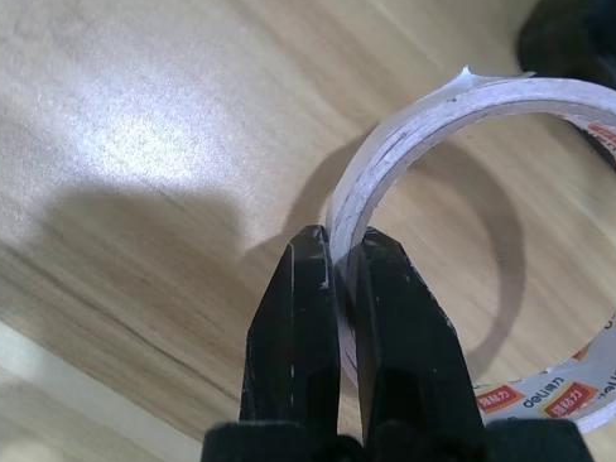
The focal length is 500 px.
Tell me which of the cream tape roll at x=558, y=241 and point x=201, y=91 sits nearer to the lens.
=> Point x=201, y=91.
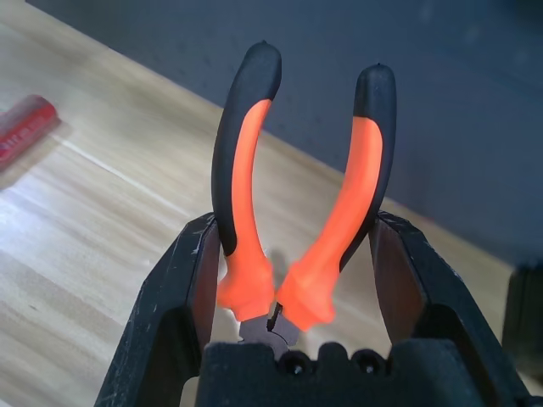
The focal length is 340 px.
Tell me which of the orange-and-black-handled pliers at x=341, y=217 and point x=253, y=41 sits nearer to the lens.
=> The orange-and-black-handled pliers at x=341, y=217.
